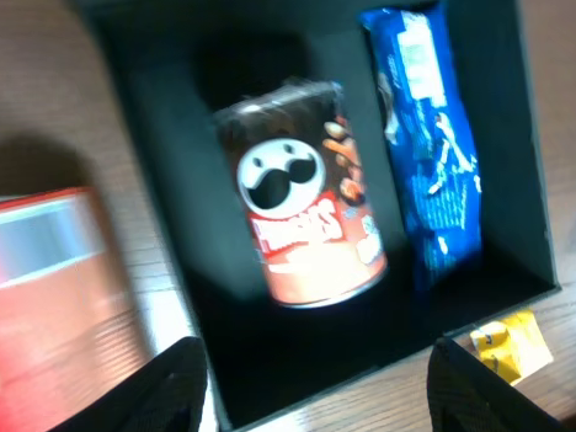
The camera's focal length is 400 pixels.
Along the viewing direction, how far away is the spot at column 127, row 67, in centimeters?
about 21.5 centimetres
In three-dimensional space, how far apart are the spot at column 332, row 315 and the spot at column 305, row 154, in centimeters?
about 12.1 centimetres
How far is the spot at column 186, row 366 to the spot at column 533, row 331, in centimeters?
about 27.8 centimetres
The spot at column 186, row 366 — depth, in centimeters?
about 8.5 centimetres
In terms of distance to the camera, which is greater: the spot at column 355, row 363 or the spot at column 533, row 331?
the spot at column 533, row 331
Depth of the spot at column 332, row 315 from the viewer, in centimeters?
about 25.7 centimetres
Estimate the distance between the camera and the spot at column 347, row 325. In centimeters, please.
about 24.2 centimetres
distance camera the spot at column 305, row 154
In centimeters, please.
about 18.1 centimetres
